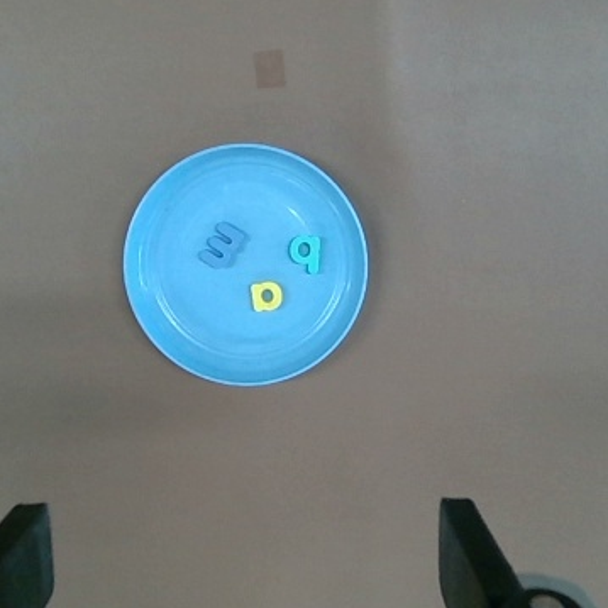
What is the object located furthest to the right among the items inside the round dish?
It is a teal letter-shaped piece resembling a lowercase q.
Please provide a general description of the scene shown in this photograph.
A round blue plate rests on a plain brownish surface, holding three small letter-shaped pieces coloured blue, teal and yellow. A small, slightly darker brown patch is visible on the surface above the plate. Dark parts that appear to belong to a gripper intrude at the lower left and lower right corners.
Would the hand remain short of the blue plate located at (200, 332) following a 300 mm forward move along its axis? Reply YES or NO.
YES.
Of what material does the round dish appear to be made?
It appears to be plastic.
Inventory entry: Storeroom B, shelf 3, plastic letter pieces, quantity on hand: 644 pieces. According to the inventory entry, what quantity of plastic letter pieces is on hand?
644 pieces
